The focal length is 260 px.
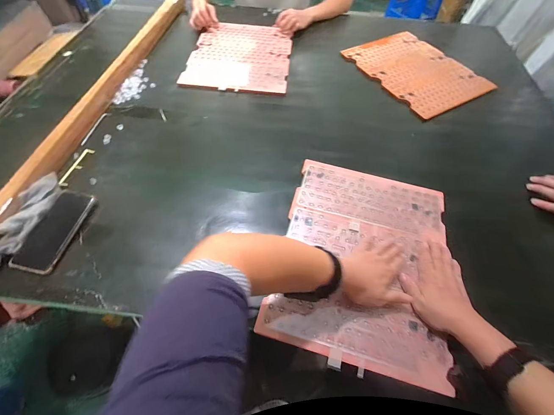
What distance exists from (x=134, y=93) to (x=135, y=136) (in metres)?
0.166

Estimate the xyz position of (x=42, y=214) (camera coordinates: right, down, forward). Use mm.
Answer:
(-452, 13, 491)

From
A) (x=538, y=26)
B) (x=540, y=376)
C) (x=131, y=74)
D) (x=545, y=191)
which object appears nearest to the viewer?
(x=540, y=376)

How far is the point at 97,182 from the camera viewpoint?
0.549m

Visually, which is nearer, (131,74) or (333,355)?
(333,355)

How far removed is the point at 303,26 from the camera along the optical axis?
2.909 feet

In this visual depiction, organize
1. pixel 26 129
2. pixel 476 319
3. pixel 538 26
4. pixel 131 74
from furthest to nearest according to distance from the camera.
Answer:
1. pixel 538 26
2. pixel 131 74
3. pixel 26 129
4. pixel 476 319

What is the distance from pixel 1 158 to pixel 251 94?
614 mm

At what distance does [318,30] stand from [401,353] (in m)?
1.066

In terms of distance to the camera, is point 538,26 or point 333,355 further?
point 538,26

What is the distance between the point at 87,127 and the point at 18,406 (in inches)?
42.64

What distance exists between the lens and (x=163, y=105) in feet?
2.240

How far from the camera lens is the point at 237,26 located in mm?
917

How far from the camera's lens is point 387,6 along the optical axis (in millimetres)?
2076

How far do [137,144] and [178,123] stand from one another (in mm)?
115

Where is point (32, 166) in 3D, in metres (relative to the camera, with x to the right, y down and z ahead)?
(-0.498, -0.083, 0.521)

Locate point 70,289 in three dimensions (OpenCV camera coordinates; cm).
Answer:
(-35.3, 14.0, 43.6)

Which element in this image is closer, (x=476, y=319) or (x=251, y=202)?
(x=476, y=319)

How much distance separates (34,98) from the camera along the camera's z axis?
682mm

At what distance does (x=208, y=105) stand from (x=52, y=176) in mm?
387

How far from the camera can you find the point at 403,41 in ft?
2.878

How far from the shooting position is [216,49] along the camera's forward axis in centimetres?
83.1

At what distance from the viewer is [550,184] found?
0.536m
